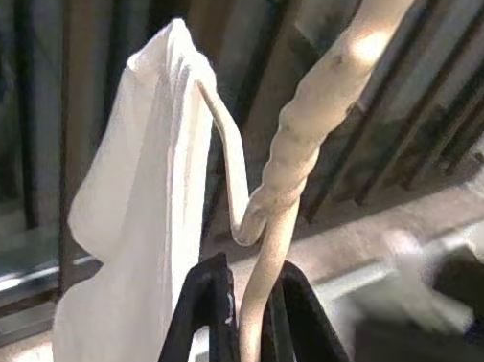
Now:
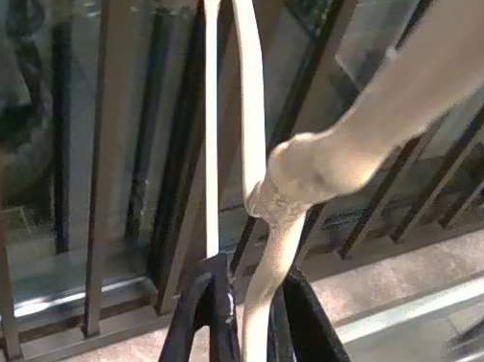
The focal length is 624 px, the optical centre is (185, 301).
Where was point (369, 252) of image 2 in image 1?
[334, 216]
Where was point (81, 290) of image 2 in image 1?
[54, 264]
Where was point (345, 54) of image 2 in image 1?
[305, 20]
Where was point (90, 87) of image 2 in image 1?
[54, 60]
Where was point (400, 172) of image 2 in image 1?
[362, 137]
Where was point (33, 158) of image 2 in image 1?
out of view
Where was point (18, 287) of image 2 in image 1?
out of view
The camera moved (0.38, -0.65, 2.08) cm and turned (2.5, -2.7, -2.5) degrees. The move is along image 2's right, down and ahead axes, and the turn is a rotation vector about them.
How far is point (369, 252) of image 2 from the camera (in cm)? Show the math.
In image 1: (334, 216)
Lens distortion: small
Corrected for the turn = (334, 216) rotated by (-2.5, 2.7, 2.5) degrees = (368, 250)
Parallax in y = 250 − 252 = -2 px, too small to triangulate
Depth by eye ≈ 124.3 cm
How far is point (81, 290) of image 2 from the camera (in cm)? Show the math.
In image 1: (54, 264)
Lens distortion: small
Corrected for the turn = (54, 264) rotated by (-2.5, 2.7, 2.5) degrees = (86, 286)
Parallax in x = 86 − 81 = 5 px, too small to triangulate
Depth by eye ≈ 101.2 cm
